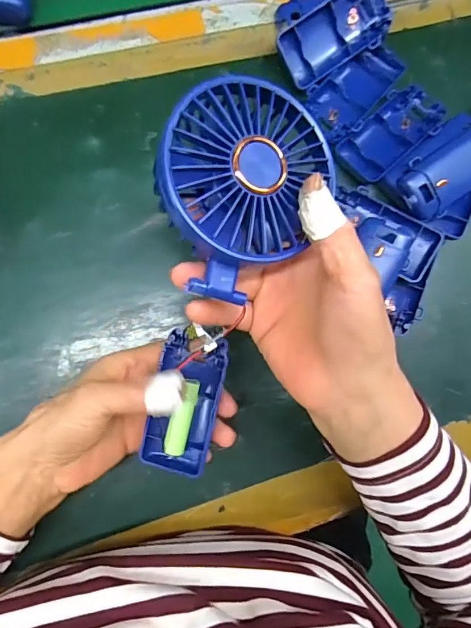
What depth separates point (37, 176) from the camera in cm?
33.2

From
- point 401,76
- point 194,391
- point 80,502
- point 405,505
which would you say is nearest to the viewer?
point 405,505

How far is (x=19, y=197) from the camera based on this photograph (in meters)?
0.328

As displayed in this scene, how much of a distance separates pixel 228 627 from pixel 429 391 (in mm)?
230

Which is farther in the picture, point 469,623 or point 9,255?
point 9,255

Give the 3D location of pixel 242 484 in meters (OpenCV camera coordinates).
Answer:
(0.005, 0.130, 0.335)

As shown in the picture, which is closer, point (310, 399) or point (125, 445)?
point (310, 399)

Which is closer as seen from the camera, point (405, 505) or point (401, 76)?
point (405, 505)

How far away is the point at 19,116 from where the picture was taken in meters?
0.335

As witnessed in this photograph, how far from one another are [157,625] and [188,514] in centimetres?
11.2

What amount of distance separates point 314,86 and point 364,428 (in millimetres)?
277

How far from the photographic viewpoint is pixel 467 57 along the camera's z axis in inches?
15.53

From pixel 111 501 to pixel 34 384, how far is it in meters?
0.104

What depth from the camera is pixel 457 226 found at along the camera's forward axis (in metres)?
0.361

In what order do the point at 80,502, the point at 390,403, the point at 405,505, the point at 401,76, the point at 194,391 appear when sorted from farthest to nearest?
the point at 401,76, the point at 80,502, the point at 194,391, the point at 405,505, the point at 390,403

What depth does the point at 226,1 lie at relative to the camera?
1.199 feet

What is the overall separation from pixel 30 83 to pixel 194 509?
35.0cm

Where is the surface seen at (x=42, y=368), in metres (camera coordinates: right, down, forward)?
(-0.146, 0.041, 0.332)

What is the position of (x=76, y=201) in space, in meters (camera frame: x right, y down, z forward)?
(-0.122, -0.086, 0.335)

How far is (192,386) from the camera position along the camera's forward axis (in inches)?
11.16

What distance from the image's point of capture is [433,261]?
1.105 feet

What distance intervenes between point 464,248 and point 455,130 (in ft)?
0.327

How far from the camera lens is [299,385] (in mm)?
227
